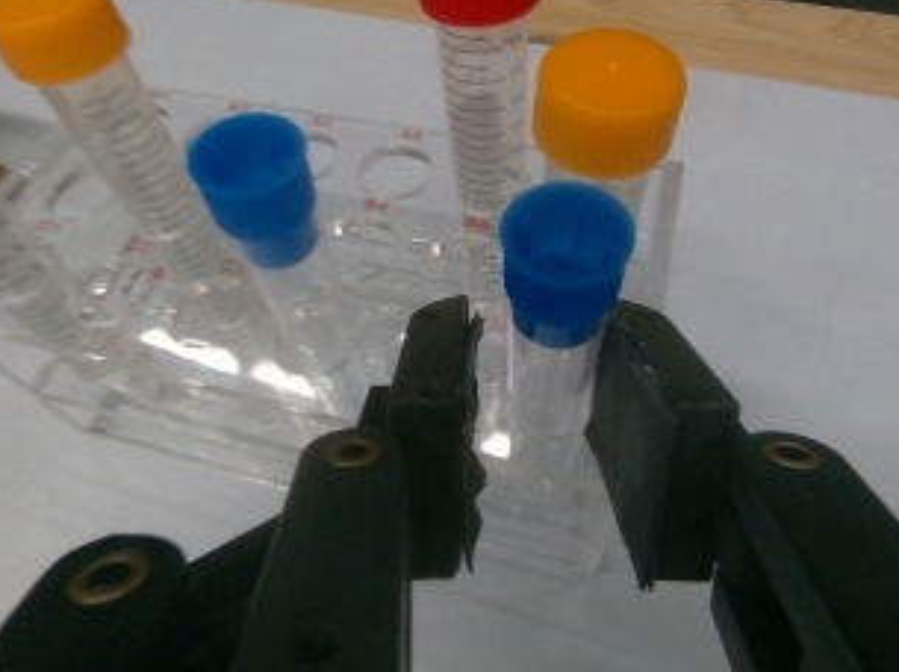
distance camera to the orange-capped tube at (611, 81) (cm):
8.7
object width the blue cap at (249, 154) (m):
0.014
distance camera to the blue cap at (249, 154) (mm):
89
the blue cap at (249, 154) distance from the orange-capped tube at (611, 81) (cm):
5.1
